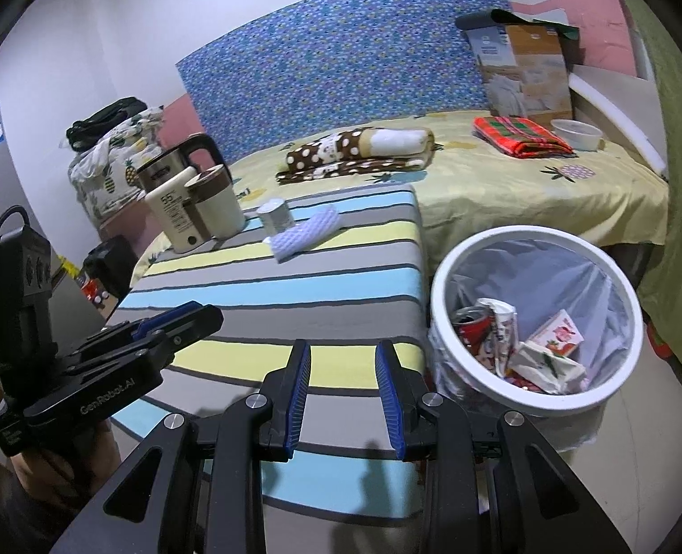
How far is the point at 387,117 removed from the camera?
130.1 cm

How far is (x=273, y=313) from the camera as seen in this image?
0.313 m

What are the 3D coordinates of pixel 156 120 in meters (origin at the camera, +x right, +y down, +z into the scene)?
(-0.937, -0.802, 0.998)

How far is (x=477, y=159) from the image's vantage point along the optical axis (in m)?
0.685

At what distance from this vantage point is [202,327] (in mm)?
151

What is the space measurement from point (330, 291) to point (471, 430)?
0.255 meters

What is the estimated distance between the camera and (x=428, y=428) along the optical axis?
0.227 feet

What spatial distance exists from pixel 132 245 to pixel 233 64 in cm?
114.6

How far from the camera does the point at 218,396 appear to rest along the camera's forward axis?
0.777 ft

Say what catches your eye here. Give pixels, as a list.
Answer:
- white trash bin (624,373)

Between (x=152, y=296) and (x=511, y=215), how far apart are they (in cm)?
77.1

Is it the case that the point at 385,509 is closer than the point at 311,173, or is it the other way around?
the point at 385,509

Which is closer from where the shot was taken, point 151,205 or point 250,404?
point 250,404

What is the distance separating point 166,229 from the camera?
0.508 meters

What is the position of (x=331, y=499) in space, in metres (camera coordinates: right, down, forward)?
(-0.006, 0.154, 0.145)

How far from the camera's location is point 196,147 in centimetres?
48.1

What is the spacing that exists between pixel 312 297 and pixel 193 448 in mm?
256

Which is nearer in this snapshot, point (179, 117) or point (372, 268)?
point (372, 268)
